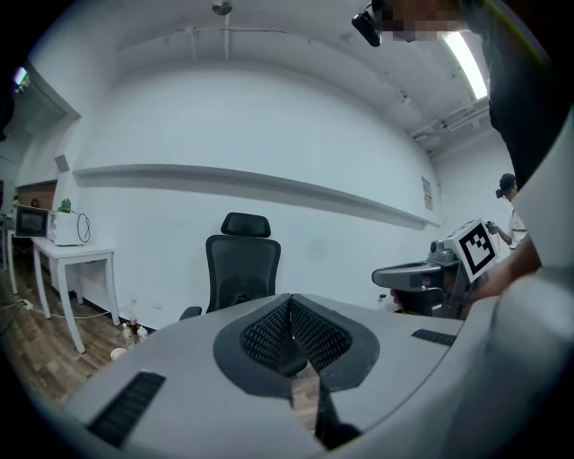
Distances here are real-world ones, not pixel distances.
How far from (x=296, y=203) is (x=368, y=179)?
754 millimetres

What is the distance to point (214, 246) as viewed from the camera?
82.1 centimetres

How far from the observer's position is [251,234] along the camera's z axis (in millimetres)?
940

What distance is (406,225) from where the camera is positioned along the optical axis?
60.51 inches

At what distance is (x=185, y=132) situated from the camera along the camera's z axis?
746 millimetres

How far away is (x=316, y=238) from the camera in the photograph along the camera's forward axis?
113.2 centimetres

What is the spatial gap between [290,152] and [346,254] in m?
1.01

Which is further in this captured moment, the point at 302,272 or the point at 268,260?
the point at 302,272

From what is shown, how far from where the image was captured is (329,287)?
1140 millimetres

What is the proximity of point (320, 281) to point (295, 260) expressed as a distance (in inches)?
12.22

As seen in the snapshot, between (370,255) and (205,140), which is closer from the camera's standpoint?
(205,140)

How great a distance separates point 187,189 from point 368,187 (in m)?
1.55

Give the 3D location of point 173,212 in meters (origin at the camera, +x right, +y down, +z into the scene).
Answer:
(-0.861, -0.121, 0.843)

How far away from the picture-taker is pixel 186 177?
881 millimetres

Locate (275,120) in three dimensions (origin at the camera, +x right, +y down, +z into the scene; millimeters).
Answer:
(-97, -898, 942)

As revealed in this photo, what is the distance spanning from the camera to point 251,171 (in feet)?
2.85

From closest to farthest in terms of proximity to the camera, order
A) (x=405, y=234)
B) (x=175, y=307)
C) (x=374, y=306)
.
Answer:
1. (x=175, y=307)
2. (x=374, y=306)
3. (x=405, y=234)

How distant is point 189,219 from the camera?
0.88 metres

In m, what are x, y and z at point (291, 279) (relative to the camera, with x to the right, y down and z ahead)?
(0.035, 0.407, 1.052)

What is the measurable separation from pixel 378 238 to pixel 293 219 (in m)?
1.01

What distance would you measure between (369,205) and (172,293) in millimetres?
1968

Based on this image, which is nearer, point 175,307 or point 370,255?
point 175,307

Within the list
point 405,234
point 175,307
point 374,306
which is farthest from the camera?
point 405,234
